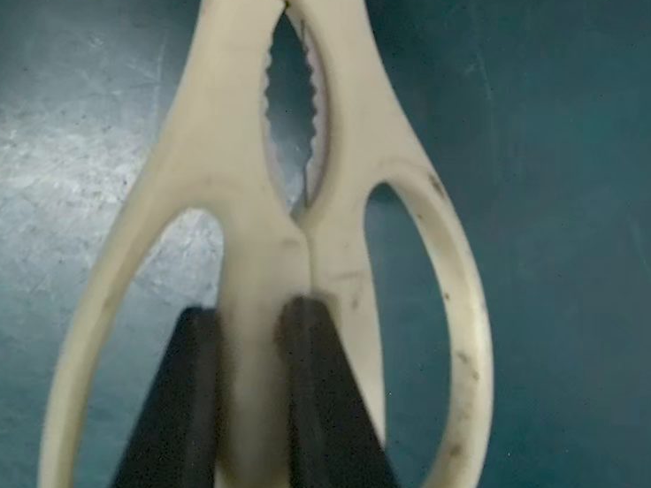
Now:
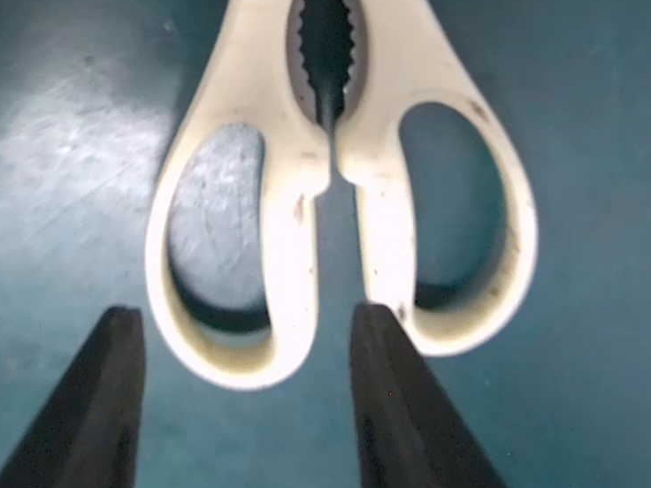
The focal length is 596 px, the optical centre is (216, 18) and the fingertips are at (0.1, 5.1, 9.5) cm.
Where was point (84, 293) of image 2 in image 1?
[22, 279]
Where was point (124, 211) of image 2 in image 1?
[57, 204]
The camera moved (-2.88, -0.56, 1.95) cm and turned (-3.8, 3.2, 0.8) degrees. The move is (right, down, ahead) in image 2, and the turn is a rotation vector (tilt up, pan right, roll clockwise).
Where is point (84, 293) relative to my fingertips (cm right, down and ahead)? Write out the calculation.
Match in image 1: (22, 279)
Lens distortion: small
Corrected for the turn = (22, 279) rotated by (3.8, -3.2, -0.8) degrees = (-6, 241)
Shift in x = -6 - 84 = -90 px
Pixels from centre = -6 - 216 = -222 px
Depth = (focal length · move right - pixels from centre · move ahead) / shift = (596 · (-2.88) - (-222) · 1.95) / (-90) = (-1716.48 - (-432.9)) / (-90) = -1283.58 / (-90) = 14.3 cm
Right of the camera ≈ -3.2 cm
Down from the camera ≈ 6.2 cm
From the fingertips = (right, down, depth) - fingertips = (-3.2, 6.2, 14.3) - (0.1, 5.1, 9.5) = (-3.3, 1.1, 4.8) cm
Would the fingertips close on that exact spot? no
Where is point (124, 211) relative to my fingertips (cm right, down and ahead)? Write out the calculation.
Match in image 1: (57, 204)
Lens distortion: small
Corrected for the turn = (57, 204) rotated by (3.8, -3.2, -0.8) degrees = (26, 167)
Shift in x = 26 - 124 = -98 px
Pixels from centre = 26 - 216 = -190 px
Depth = (focal length · move right - pixels from centre · move ahead) / shift = (596 · (-2.88) - (-190) · 1.95) / (-98) = (-1716.48 - (-370.5)) / (-98) = -1345.98 / (-98) = 13.7 cm
Right of the camera ≈ -2.1 cm
Down from the camera ≈ 4.2 cm
From the fingertips = (right, down, depth) - fingertips = (-2.1, 4.2, 13.7) - (0.1, 5.1, 9.5) = (-2.2, -0.9, 4.2) cm
Would the fingertips close on that exact spot? no
